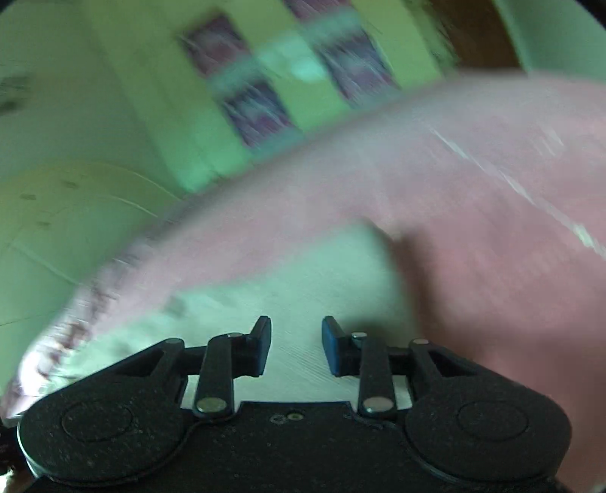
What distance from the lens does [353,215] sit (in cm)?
38.8

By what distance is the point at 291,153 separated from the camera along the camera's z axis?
1.085 m

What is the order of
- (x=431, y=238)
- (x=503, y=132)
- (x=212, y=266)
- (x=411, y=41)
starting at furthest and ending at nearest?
(x=411, y=41)
(x=212, y=266)
(x=503, y=132)
(x=431, y=238)

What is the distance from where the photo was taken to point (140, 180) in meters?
1.637

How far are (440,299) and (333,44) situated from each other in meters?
1.969

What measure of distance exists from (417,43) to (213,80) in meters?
1.470

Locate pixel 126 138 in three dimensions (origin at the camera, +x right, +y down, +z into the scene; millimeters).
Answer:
(-1198, -845, 1606)

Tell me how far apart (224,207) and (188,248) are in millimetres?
217

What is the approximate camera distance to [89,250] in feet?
3.703

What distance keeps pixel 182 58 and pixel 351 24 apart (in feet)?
3.973

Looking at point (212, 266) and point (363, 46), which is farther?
point (363, 46)

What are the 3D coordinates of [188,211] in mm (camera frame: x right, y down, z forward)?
(-491, -215, 1211)

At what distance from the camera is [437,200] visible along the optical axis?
30.2cm

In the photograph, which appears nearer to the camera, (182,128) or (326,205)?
(326,205)

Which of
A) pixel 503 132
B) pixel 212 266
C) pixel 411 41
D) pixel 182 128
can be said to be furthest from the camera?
pixel 182 128

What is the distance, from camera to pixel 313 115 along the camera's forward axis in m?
1.782

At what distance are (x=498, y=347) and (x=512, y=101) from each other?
612 mm

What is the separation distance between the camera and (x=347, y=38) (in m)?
1.463

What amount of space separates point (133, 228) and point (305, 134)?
1.292 metres

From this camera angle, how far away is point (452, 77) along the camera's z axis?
100.7 cm

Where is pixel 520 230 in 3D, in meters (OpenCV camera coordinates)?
(0.190, -0.025, 0.186)

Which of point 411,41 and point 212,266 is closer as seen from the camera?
point 212,266

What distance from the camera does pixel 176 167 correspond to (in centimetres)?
203.4
